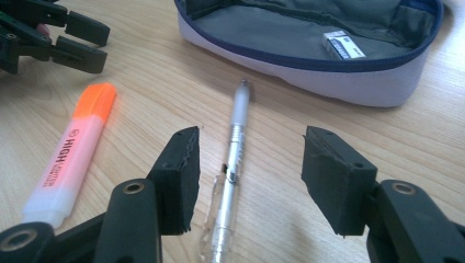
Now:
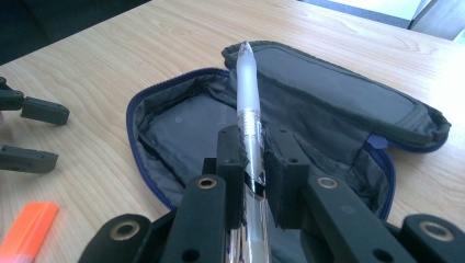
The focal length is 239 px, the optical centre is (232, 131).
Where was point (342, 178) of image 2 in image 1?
[381, 39]
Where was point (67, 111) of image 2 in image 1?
[108, 28]
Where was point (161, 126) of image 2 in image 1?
[202, 24]
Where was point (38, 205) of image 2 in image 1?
[100, 85]
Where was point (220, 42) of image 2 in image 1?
out of view
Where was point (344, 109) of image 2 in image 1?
out of view
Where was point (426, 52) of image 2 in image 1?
out of view
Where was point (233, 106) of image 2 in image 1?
[265, 8]
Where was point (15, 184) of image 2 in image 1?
[69, 84]
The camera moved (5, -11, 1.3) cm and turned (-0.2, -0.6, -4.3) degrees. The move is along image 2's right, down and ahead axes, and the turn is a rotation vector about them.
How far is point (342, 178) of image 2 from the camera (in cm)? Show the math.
Match in image 1: (381, 39)
Lens distortion: small
Without the rotation = (381, 39) rotated by (0.2, 0.6, 4.3) degrees = (391, 49)
Parallax in y = 49 - 178 = -129 px
Pixels from centre = 49 - 131 = -82 px
Depth = (focal length * move down - pixels from centre * move ahead) / parallax = (239 * (-11) - (-82) * 1.3) / (-129) = (-2629 - (-106.6)) / (-129) = -2522.4 / (-129) = 19.6 cm
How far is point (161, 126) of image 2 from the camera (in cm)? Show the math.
Match in image 1: (202, 24)
Lens distortion: small
Without the rotation = (202, 24) rotated by (0.2, 0.6, 4.3) degrees = (213, 21)
Parallax in y = 21 - 126 = -105 px
Pixels from centre = 21 - 131 = -110 px
Depth = (focal length * move down - pixels from centre * move ahead) / parallax = (239 * (-11) - (-110) * 1.3) / (-105) = (-2629 - (-143)) / (-105) = -2486 / (-105) = 23.7 cm
